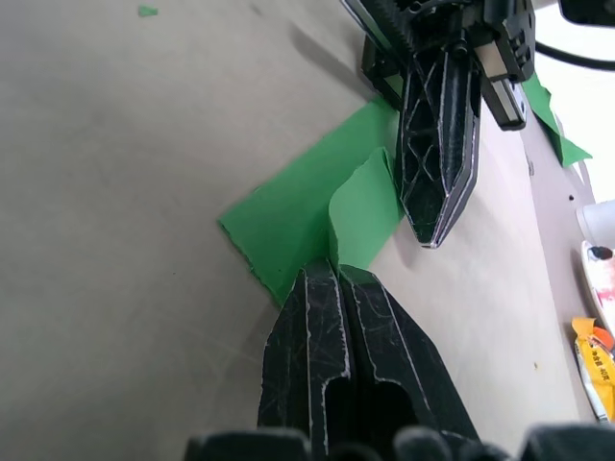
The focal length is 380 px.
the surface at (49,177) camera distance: 0.07 metres
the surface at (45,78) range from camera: 0.08 metres
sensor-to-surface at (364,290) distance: 0.08 metres
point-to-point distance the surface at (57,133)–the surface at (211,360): 0.06 metres
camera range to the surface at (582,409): 0.25 metres
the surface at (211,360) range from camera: 0.08 metres
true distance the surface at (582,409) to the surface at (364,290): 0.26 metres
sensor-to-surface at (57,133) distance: 0.08 metres
